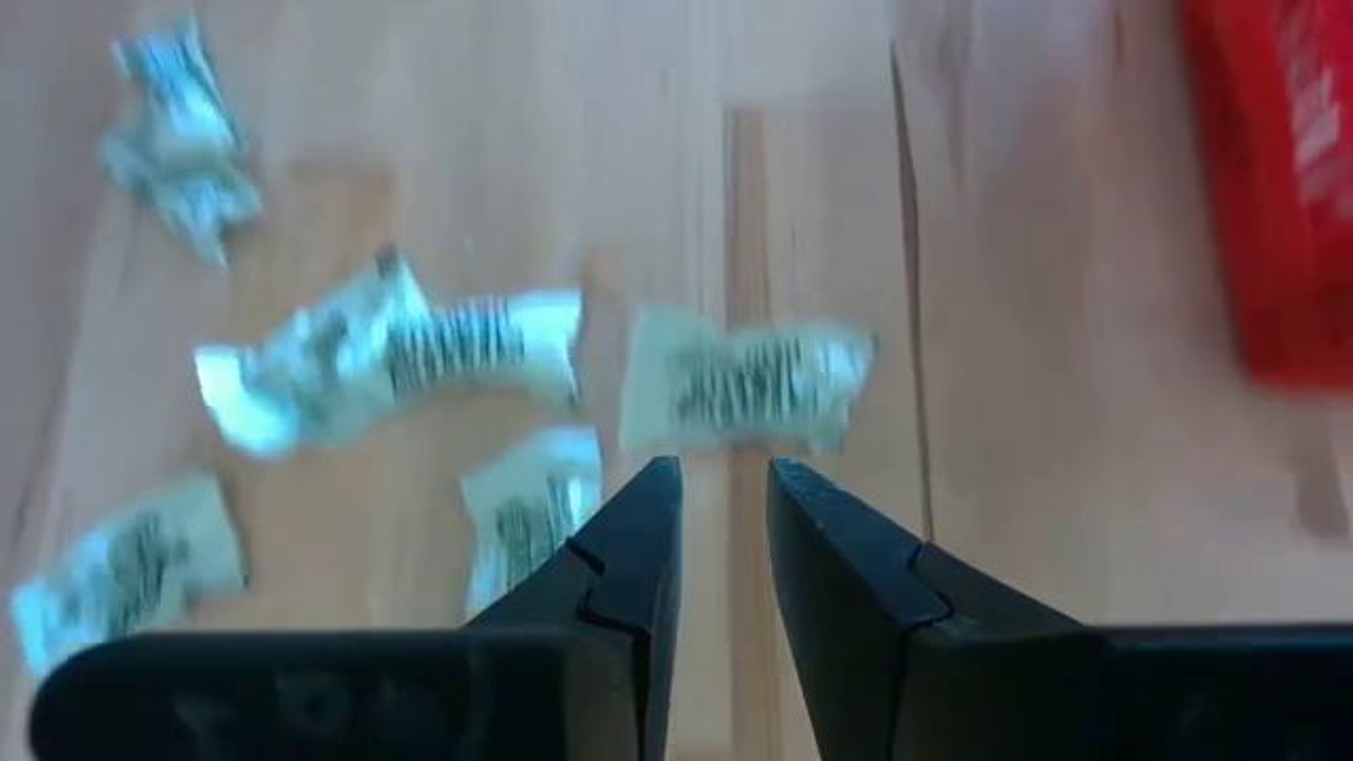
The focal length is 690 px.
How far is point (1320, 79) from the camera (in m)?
0.120
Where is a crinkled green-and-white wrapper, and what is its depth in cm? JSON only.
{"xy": [764, 383], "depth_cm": 15.8}
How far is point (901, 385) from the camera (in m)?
0.159
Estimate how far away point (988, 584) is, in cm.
6.8
